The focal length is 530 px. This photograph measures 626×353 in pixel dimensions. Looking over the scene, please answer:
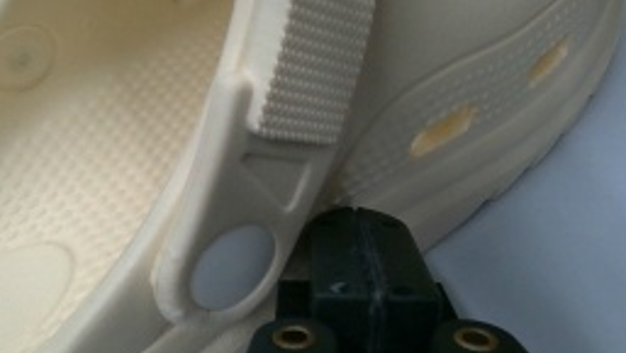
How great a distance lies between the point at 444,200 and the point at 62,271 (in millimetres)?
104

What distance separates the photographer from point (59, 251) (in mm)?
148

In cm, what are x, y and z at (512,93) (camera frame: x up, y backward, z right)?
(1.6, -10.8, 4.0)

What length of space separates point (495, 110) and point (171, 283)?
72mm

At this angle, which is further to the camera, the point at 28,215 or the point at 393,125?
the point at 28,215

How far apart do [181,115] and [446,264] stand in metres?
0.094

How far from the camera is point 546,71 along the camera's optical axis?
115mm

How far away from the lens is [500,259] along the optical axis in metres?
0.137

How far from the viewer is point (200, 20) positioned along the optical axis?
179mm

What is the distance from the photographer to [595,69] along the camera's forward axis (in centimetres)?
14.1

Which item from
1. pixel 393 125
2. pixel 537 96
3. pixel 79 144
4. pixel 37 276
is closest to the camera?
pixel 393 125

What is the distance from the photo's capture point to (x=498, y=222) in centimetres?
14.3

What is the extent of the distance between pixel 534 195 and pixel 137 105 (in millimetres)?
123

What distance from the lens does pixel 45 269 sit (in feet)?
0.471

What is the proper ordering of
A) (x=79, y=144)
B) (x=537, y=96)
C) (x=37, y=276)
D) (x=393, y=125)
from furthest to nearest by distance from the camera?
(x=79, y=144), (x=37, y=276), (x=537, y=96), (x=393, y=125)

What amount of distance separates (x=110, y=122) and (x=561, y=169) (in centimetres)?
13.5

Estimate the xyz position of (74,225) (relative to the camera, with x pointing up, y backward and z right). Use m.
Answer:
(-0.014, -0.154, -0.070)

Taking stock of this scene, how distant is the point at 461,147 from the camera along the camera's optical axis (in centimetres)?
10.7

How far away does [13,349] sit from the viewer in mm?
126

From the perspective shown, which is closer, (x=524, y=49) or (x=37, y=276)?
(x=524, y=49)

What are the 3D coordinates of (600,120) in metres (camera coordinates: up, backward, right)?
(0.016, -0.156, 0.083)

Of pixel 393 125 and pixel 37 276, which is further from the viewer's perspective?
pixel 37 276
